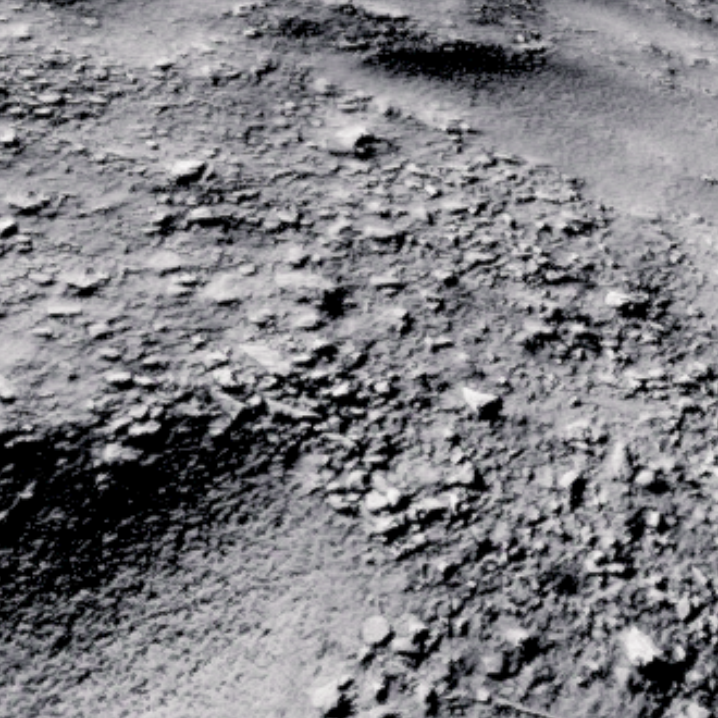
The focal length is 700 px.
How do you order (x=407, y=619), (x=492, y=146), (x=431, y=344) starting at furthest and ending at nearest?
(x=492, y=146) > (x=431, y=344) > (x=407, y=619)

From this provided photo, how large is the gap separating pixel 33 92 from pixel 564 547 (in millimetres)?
1603

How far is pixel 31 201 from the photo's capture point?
4.67ft

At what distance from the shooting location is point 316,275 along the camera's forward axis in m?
1.51

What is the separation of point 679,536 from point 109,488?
3.15ft

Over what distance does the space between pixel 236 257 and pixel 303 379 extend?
368mm

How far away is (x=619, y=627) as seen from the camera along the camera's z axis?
1052 mm

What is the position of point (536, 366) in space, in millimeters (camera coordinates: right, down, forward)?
(361, 24, 1485)

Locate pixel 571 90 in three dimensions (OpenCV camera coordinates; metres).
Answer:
(0.79, -1.00, 2.85)

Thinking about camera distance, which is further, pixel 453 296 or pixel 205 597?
pixel 453 296

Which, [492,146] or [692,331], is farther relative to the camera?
[492,146]

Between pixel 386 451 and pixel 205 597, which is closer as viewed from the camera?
pixel 205 597

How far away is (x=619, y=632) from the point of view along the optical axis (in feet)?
3.43

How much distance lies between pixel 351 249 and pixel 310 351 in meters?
0.39

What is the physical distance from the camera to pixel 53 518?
91 centimetres

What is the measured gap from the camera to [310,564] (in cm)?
98

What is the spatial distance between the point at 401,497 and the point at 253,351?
0.39 metres

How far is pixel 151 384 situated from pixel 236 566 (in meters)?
0.37

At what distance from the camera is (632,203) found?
87.8 inches

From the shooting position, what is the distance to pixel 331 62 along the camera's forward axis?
2.39 m

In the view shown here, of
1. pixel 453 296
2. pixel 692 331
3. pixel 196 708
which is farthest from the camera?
pixel 692 331

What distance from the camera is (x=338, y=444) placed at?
3.82 feet

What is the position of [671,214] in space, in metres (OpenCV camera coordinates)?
(0.93, -0.42, 2.25)
